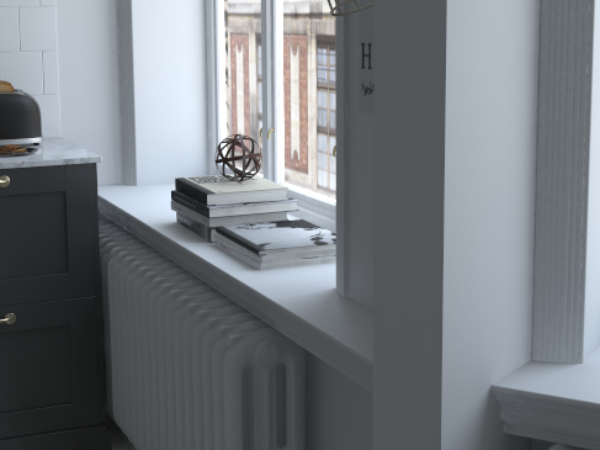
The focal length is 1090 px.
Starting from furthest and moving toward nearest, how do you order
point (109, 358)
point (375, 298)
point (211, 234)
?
point (109, 358), point (211, 234), point (375, 298)

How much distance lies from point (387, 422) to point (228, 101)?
2435mm

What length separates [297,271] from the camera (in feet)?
9.32

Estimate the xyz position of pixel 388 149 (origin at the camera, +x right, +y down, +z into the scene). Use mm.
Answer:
(146, -125, 1827)

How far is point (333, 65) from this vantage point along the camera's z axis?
334 centimetres

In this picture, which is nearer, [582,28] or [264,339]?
[582,28]

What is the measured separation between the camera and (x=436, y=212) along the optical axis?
70.8 inches

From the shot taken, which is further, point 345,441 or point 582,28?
point 345,441

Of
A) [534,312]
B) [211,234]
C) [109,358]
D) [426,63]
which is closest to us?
[426,63]

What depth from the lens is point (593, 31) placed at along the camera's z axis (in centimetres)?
201

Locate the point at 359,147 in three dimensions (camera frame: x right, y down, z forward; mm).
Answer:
(132, -176, 2478)

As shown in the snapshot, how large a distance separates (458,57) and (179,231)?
1723 mm

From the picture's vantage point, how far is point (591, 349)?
2.18 meters

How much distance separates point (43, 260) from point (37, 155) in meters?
0.35

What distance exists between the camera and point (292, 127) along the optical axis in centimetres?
365

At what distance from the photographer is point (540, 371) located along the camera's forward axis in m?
2.08

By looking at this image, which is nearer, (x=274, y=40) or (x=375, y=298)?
(x=375, y=298)

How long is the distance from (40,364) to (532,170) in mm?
2122

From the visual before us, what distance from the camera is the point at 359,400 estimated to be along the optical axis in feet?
8.51

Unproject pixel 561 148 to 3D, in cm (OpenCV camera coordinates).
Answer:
(48, -14, 206)

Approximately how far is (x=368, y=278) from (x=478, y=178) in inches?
26.0

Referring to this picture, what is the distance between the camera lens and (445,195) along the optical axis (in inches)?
70.4

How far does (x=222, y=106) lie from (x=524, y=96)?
2354mm
